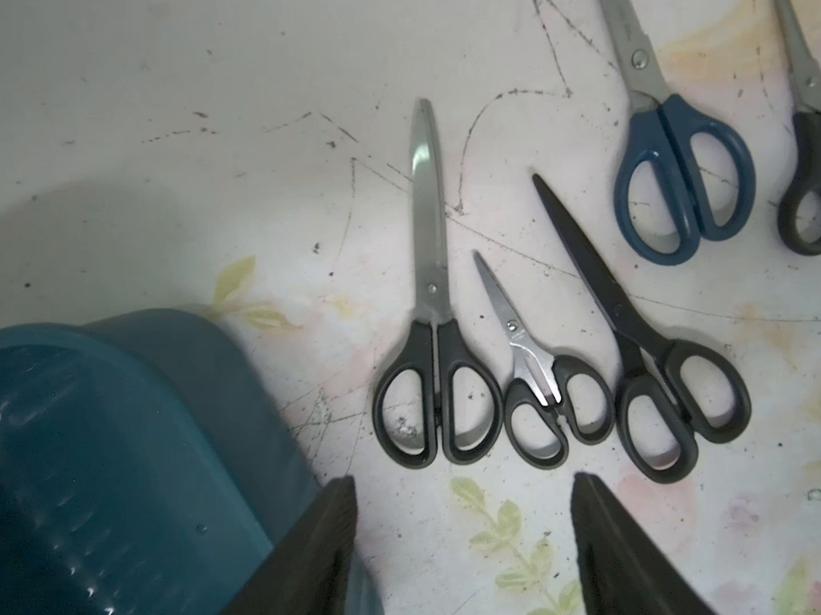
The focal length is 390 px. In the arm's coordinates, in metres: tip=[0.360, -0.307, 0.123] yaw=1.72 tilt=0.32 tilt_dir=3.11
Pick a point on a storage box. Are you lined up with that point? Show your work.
Storage box: at (200, 374)
Going straight down, the gripper lands at: (453, 357)
Offset right in the picture ≈ -0.099 m
Offset up in the picture ≈ 0.008 m (as if seen from straight overhead; perspective puts the point's pixel below the landing spot)
Picture right, in the arm's axes = (cos(yaw), sin(yaw)) = (cos(1.72), sin(1.72)) = (-0.149, 0.989)
Picture up, in the arm's axes = (-sin(yaw), cos(yaw)) = (-0.989, -0.149)
Move = offset right × picture right + offset up × picture up = -0.099 × (-0.149, 0.989) + 0.008 × (-0.989, -0.149) = (0.007, -0.099) m
New position = tip + move = (0.360, -0.307) + (0.007, -0.099) = (0.367, -0.406) m
Distance to move = √(0.007² + (-0.099)²) = 0.099 m
Lined up (within 0.02 m)? 0.099 ≥ 0.02, so no
